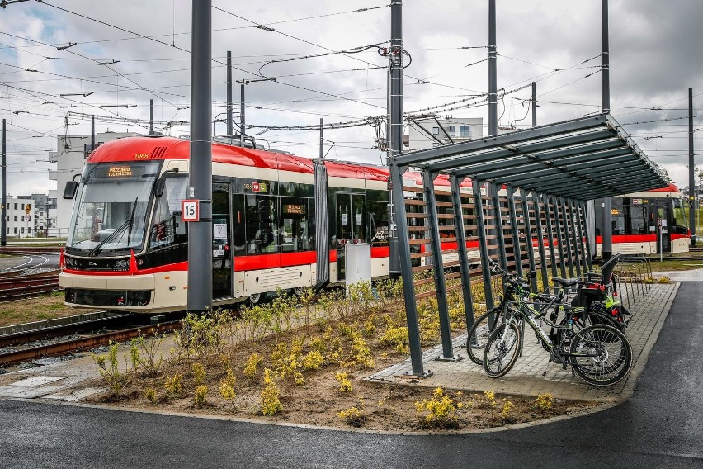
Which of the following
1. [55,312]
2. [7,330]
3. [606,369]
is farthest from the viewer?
[55,312]

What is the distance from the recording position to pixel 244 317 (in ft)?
40.5

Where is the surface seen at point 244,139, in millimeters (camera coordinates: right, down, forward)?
(-2397, -2138, 17281)

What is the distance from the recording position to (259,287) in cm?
1583

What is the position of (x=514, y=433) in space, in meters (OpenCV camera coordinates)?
(1.40, 1.71, 6.62)

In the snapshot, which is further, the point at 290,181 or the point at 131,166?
the point at 290,181

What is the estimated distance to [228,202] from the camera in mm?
15055

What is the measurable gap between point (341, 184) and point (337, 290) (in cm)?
267

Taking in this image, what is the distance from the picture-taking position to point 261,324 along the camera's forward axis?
1275cm

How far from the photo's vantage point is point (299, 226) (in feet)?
57.5

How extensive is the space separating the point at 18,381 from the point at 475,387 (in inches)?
215

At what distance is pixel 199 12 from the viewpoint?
10898 mm

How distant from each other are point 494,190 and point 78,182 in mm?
7727

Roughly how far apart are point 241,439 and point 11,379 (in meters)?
4.35

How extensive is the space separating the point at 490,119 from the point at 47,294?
1250cm

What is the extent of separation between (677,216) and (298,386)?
105 ft

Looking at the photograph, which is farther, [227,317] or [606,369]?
[227,317]

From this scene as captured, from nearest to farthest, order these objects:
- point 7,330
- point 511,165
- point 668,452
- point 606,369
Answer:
point 668,452
point 606,369
point 511,165
point 7,330

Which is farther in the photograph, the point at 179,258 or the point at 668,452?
the point at 179,258

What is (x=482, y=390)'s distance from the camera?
811cm

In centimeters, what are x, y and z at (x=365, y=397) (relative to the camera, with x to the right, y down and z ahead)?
(15, 171, 808)

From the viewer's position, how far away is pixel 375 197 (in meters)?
20.8

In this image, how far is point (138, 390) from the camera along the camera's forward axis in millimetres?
8555
